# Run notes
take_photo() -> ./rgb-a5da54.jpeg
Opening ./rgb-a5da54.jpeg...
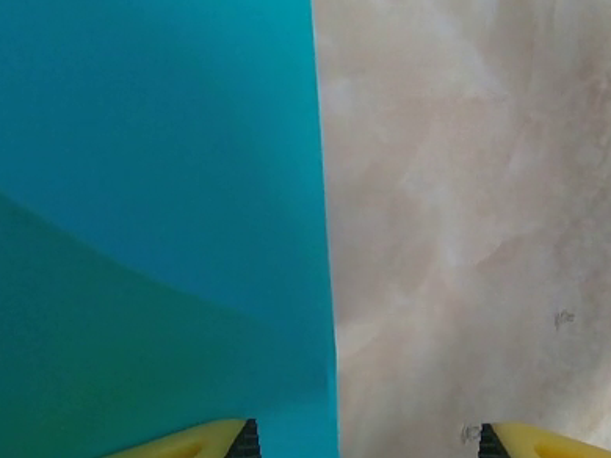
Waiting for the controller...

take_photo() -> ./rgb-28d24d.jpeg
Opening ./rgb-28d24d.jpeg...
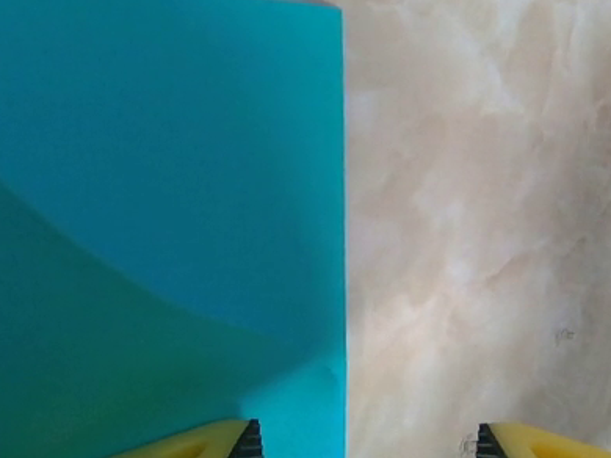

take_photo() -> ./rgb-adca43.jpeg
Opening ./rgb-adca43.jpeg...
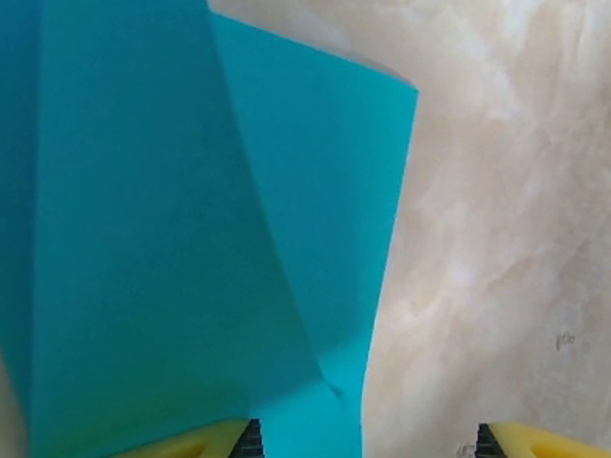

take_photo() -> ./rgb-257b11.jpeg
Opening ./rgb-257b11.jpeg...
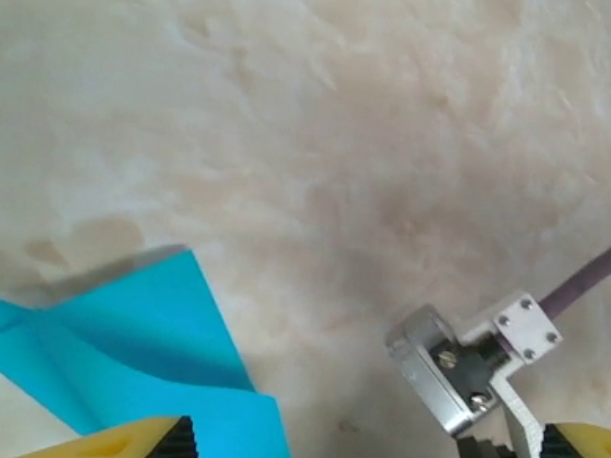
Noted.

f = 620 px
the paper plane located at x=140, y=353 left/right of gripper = Left
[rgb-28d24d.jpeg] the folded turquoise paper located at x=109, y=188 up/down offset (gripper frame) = Up by 44 mm
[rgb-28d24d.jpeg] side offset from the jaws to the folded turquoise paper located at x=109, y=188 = Left by 31 mm
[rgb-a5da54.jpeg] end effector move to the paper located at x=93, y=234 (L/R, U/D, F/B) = Left by 33 mm, up by 39 mm and back by 5 mm
